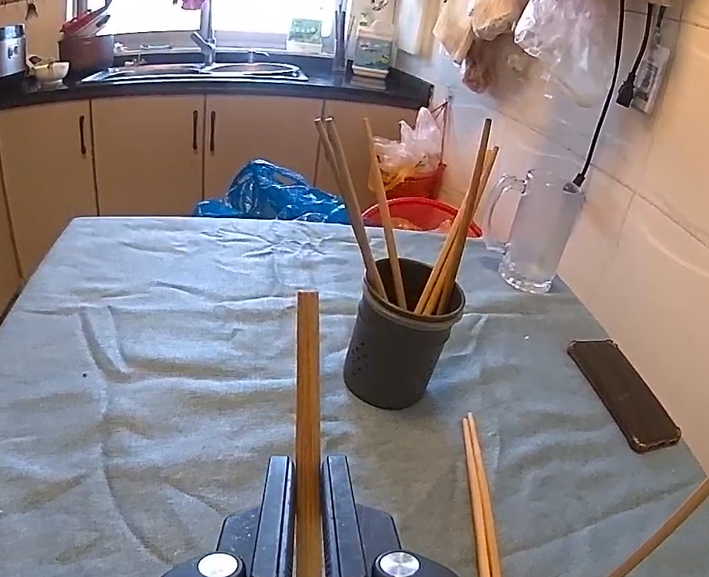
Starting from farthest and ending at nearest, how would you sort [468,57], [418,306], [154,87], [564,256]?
[154,87], [468,57], [564,256], [418,306]

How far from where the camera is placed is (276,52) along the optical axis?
69.53 inches

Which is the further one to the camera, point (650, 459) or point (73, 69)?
point (73, 69)

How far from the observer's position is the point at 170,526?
25.9 centimetres

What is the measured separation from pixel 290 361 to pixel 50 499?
0.234m

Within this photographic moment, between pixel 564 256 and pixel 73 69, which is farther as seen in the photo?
pixel 73 69

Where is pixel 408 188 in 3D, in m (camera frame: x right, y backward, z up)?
(0.158, -1.359, 0.287)

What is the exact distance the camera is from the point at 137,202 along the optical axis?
1.457 metres

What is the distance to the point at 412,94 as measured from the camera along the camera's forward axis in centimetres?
151.2

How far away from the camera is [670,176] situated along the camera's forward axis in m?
0.593

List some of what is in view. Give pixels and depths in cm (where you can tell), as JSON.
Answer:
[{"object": "cloth-covered table", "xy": [155, 372], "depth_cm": 37.3}, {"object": "grey utensil cup", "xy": [403, 340], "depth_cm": 35.2}, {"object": "black phone", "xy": [621, 391], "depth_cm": 45.8}, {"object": "glass mug", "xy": [538, 232]}]

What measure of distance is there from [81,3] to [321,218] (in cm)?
166.0

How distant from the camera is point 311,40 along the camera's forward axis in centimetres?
180.5

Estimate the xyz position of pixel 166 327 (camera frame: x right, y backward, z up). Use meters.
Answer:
(-0.176, -0.426, -0.034)

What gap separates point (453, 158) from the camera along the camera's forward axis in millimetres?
1326

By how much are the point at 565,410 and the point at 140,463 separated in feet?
1.255

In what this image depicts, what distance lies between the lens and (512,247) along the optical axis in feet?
2.048

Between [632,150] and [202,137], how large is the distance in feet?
3.937
